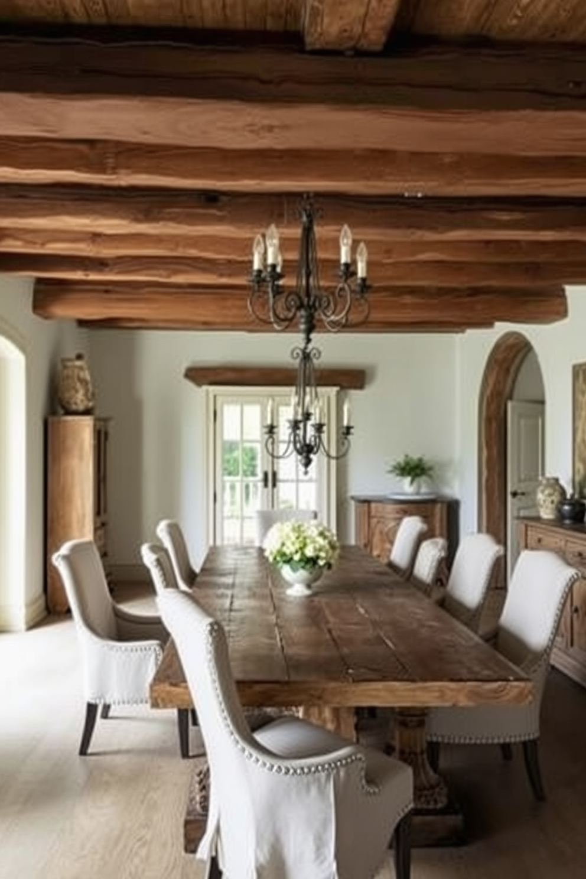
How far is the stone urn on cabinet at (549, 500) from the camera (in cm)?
569.9
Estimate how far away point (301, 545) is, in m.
3.652
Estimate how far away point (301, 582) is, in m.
3.754
